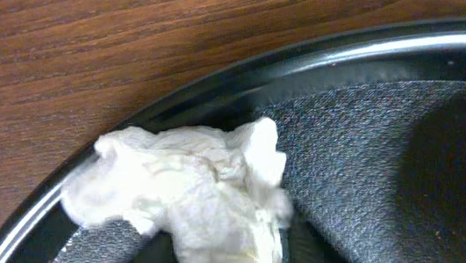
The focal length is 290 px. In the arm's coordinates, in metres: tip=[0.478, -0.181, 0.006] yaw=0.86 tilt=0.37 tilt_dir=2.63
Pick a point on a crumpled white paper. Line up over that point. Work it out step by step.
Crumpled white paper: at (196, 188)
Spot straight below the gripper: (237, 215)
Offset right in the image: about -0.011 m
Offset up in the image: about 0.014 m
Image right, in the arm's axes = (cos(yaw), sin(yaw)) = (cos(0.86), sin(0.86)) = (0.652, 0.758)
Image up, in the arm's axes = (-sin(yaw), cos(yaw)) = (-0.758, 0.652)
Move = offset right * image right + offset up * image up = -0.011 * (0.652, 0.758) + 0.014 * (-0.758, 0.652) = (-0.018, 0.001) m
Goal = tip + move = (0.478, -0.181) + (-0.018, 0.001) = (0.460, -0.180) m
Distance to move = sqrt((-0.018)^2 + 0.001^2) = 0.018 m
Lined up before the move (within 0.02 m)? 0.018 < 0.02, so yes
